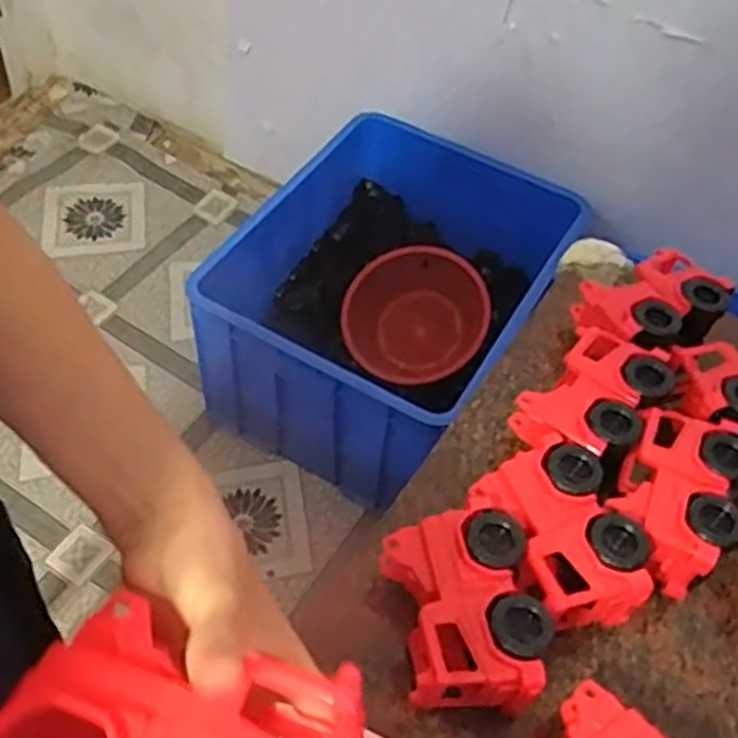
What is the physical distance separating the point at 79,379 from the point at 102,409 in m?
0.02

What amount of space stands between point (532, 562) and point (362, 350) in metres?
0.99

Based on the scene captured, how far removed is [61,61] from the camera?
2.01 metres

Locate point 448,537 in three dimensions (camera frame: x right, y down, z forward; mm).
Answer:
(63, 133, 649)

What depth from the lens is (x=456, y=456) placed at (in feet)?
2.58

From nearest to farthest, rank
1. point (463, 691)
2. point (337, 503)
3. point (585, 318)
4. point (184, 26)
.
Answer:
point (463, 691) → point (585, 318) → point (337, 503) → point (184, 26)

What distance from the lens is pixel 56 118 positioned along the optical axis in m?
2.00

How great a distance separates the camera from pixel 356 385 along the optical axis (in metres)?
1.21

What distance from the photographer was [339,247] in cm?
161.0

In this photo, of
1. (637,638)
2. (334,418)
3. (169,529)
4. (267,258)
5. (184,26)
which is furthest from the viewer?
(184,26)

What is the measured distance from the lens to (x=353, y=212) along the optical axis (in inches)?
65.79

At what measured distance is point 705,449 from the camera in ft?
2.44

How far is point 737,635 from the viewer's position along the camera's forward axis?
711 millimetres

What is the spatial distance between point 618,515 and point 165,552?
43.1cm

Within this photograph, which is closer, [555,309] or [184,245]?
[555,309]

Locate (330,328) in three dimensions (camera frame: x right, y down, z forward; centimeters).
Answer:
(-7.6, -8.0, 161.4)

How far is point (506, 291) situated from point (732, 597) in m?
1.10

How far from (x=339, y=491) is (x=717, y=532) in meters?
0.86

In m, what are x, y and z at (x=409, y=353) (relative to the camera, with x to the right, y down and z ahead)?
(0.080, -0.030, 1.620)

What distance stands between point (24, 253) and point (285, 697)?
0.23 meters

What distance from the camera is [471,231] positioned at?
1703 millimetres

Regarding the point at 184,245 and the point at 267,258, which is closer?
the point at 267,258

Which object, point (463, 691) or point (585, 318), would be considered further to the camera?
point (585, 318)
